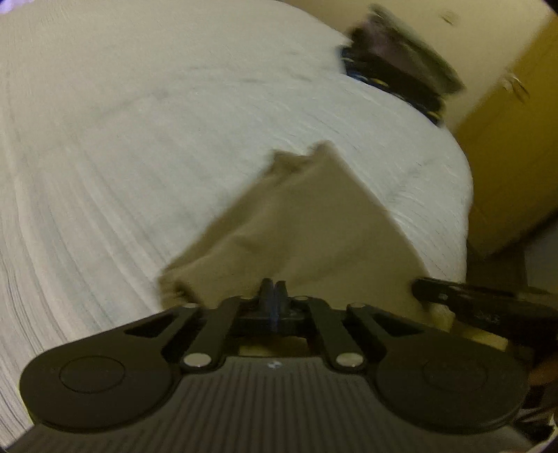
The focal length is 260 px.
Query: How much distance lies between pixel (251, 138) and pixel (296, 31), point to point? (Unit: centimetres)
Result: Approx. 58.0 centimetres
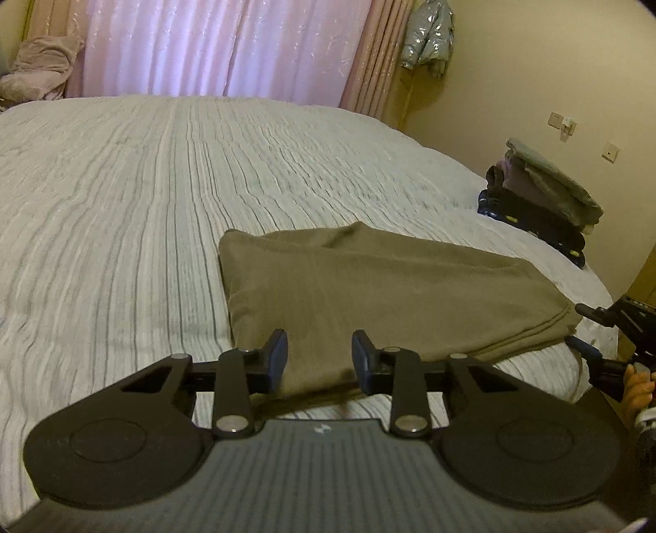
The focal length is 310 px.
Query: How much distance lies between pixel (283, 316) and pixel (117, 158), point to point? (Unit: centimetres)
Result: Approx. 48.6 centimetres
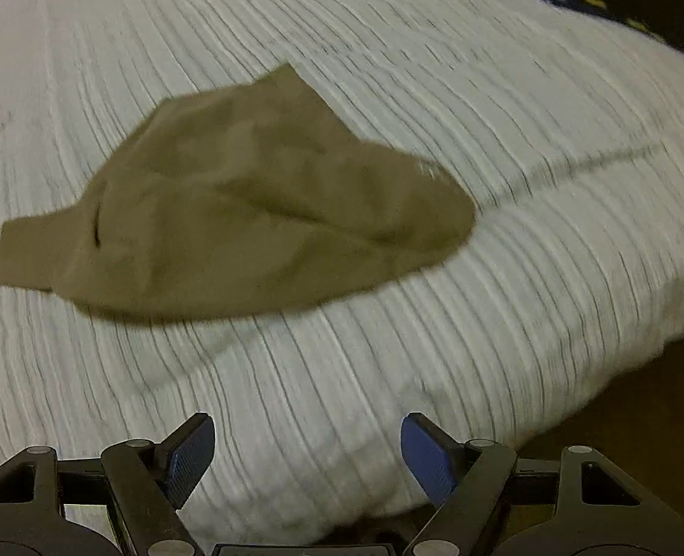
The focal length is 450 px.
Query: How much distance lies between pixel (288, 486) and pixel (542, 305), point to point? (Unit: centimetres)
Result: Approx. 25.4 centimetres
